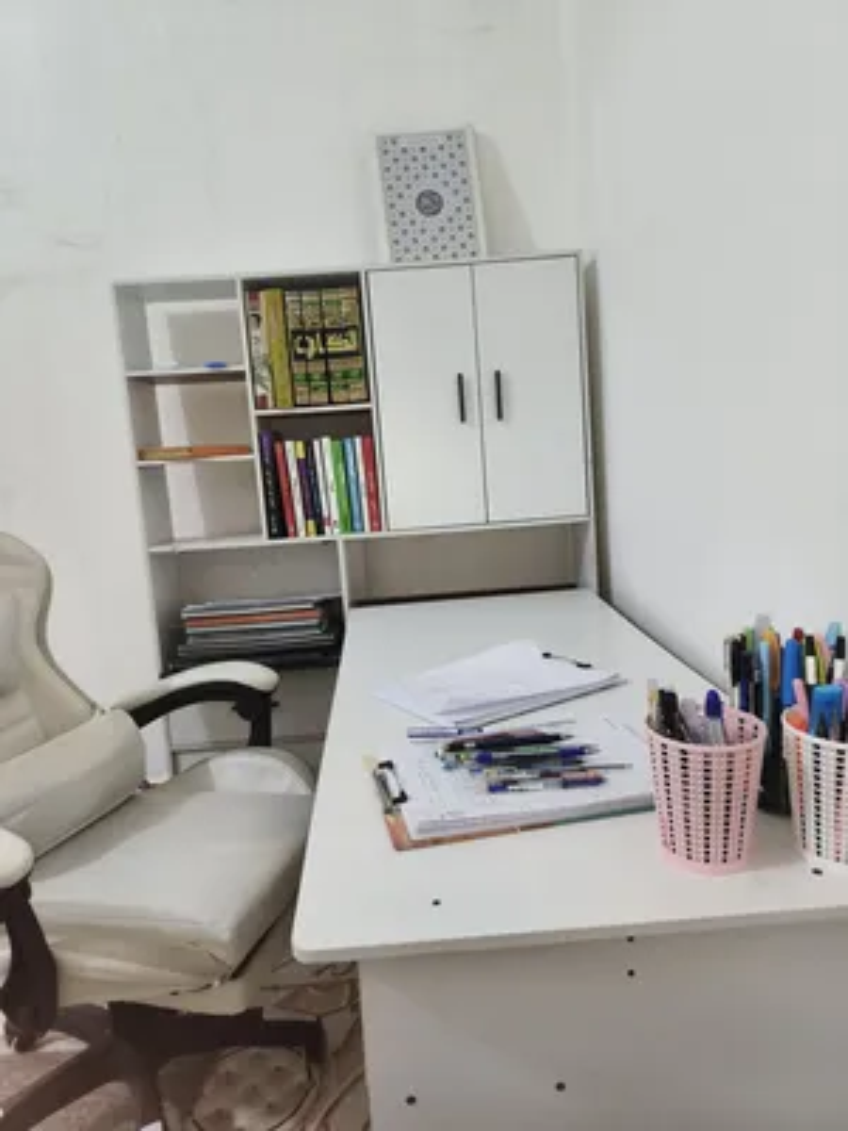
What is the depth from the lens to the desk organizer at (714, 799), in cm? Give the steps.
Edges: (726, 707), (726, 870)
Actual size parallel to the image plane: about 14.6 cm
Apparent size = 870 - 707 = 163 px
Focal length: about 750 px
Distance = focal length * actual size / apparent size = 750 * 14.6 / 163 = 67.2 cm
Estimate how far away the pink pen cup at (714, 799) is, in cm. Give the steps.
Edges: (725, 707), (725, 870)
Actual size parallel to the image plane: about 14.6 cm
Apparent size = 870 - 707 = 163 px
Distance = focal length * actual size / apparent size = 750 * 14.6 / 163 = 67.2 cm
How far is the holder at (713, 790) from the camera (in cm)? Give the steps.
Edges: (726, 707), (726, 870)
Actual size parallel to the image plane: about 14.6 cm
Apparent size = 870 - 707 = 163 px
Distance = focal length * actual size / apparent size = 750 * 14.6 / 163 = 67.2 cm
